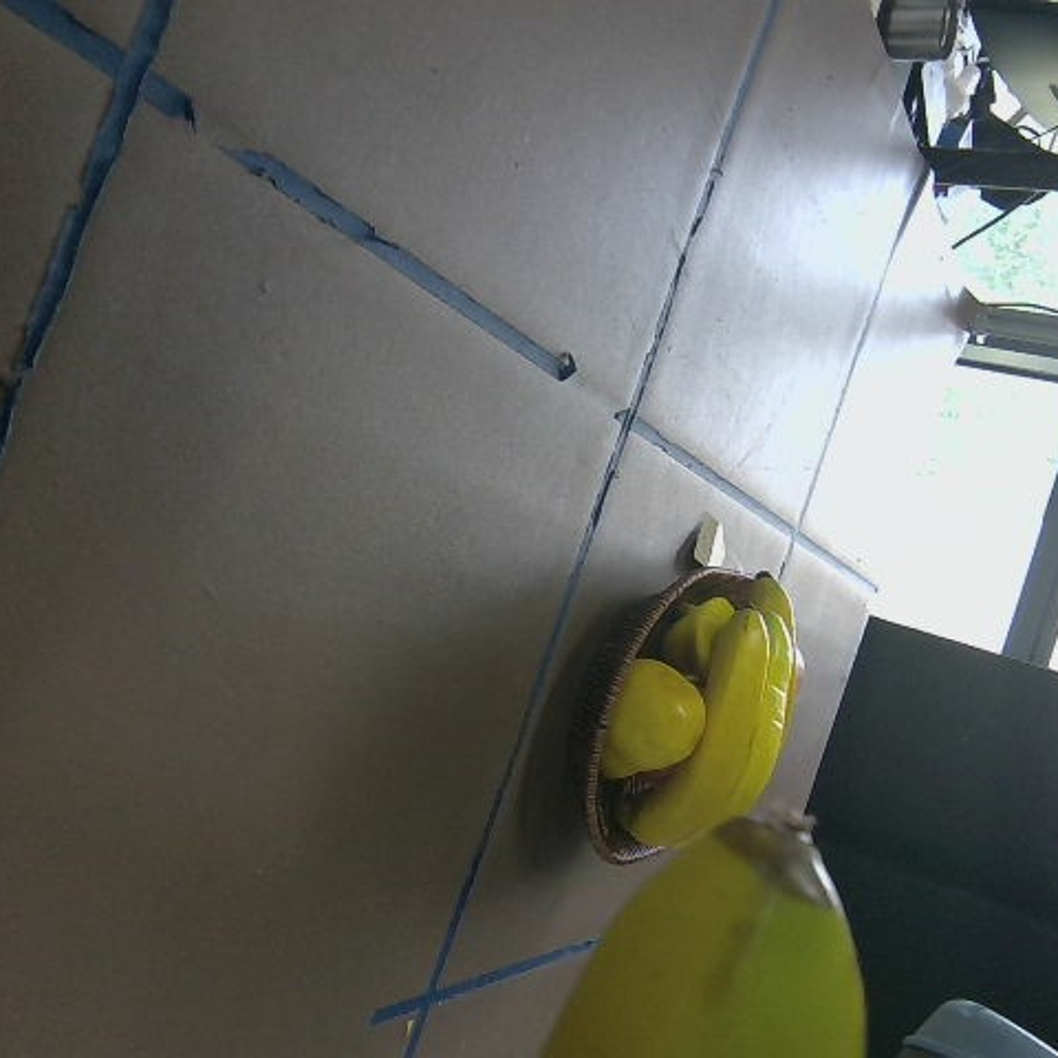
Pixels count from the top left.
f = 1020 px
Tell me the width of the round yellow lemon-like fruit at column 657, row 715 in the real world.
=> The estimated width of the round yellow lemon-like fruit at column 657, row 715 is 6.3 cm.
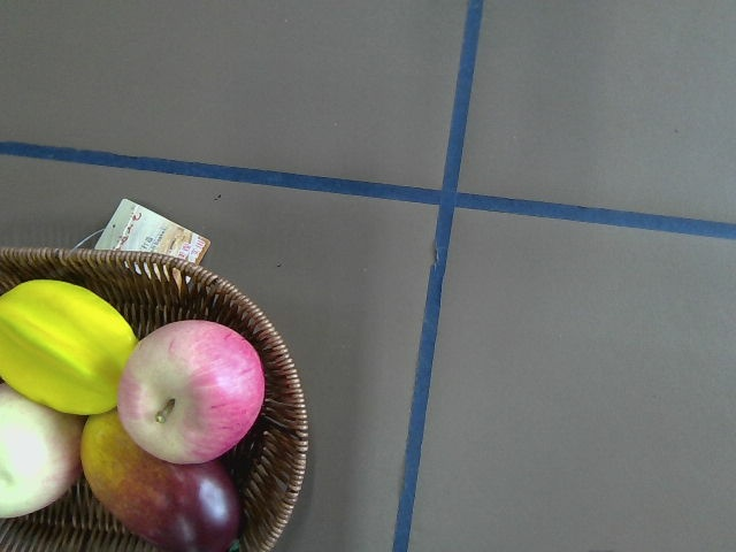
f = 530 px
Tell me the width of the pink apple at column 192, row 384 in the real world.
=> The estimated width of the pink apple at column 192, row 384 is 7.9 cm.
